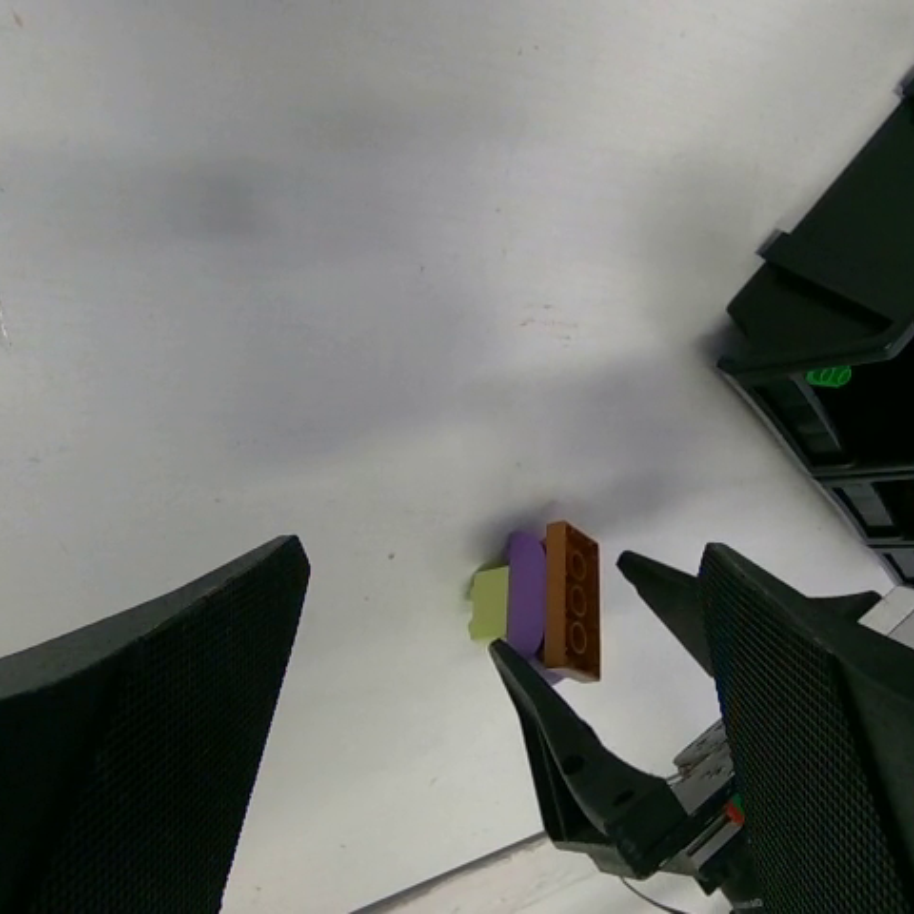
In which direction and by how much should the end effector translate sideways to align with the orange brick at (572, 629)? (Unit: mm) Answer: Right 23 mm.
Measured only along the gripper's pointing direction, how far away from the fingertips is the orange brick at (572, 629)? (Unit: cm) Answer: ~5.9 cm.
